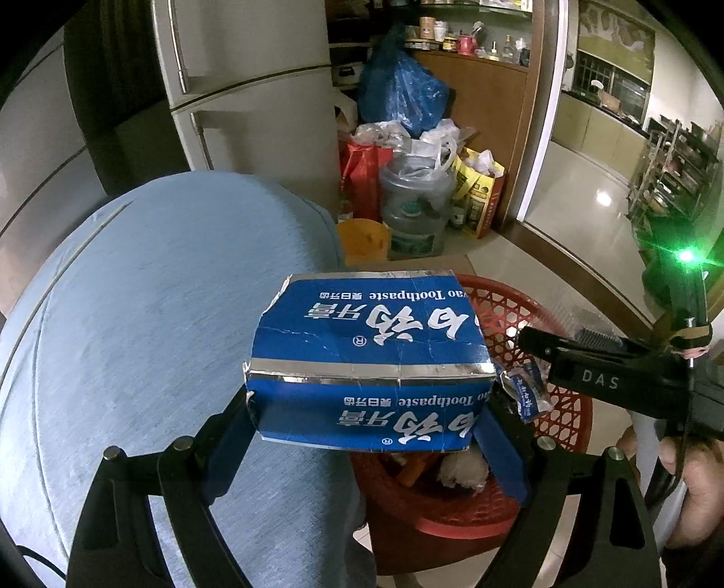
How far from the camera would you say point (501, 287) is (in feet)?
0.798

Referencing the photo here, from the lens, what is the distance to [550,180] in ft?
5.049

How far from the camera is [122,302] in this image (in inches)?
8.47

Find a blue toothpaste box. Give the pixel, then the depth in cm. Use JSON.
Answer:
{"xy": [369, 362], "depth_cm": 9.2}

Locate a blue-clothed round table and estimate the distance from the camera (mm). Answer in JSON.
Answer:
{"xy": [149, 325], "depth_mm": 194}

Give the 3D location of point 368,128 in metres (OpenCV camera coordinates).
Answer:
(0.024, -0.681, 0.896)

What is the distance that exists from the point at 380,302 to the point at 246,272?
0.152m

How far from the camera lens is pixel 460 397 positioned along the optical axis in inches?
3.44

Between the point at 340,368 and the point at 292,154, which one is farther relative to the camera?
the point at 292,154

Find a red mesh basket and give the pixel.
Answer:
[511,316]

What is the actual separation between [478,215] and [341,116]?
661 mm

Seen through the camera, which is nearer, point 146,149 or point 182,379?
point 182,379

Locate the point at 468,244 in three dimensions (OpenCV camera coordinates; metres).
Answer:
(0.466, -0.284, 1.146)

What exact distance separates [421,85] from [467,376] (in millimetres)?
1216

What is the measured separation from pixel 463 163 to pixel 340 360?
1083mm

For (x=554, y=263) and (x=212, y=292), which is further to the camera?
(x=554, y=263)

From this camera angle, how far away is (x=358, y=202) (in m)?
1.027

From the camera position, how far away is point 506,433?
0.238 ft

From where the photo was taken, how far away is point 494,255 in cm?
110.3

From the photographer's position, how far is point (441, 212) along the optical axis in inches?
34.89
